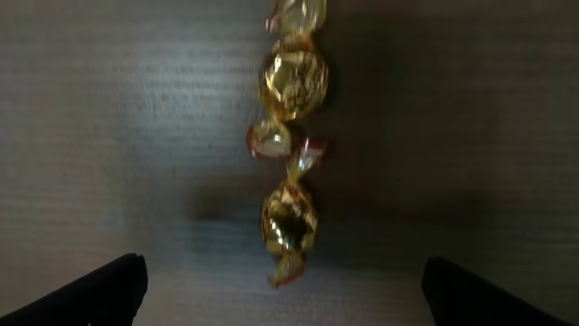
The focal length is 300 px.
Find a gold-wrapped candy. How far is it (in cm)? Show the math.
Position in the image: (288, 212)
Opposite edges: (263, 210), (317, 215)
Size in the image = sqrt((317 - 263)^2 + (215 - 210)^2) = 54 px
Actual size: about 1.9 cm
Depth = focal length * actual size / size in the image = 300 * 1.9 / 54 = 10.6 cm
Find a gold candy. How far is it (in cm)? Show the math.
Position in the image: (294, 69)
Opposite edges: (275, 45), (308, 111)
Size in the image = sqrt((308 - 275)^2 + (111 - 45)^2) = 74 px
Actual size: about 2.5 cm
Depth = focal length * actual size / size in the image = 300 * 2.5 / 74 = 10.1 cm
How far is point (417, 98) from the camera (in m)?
0.103
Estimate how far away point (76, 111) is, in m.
0.109
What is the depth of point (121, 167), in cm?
11.3
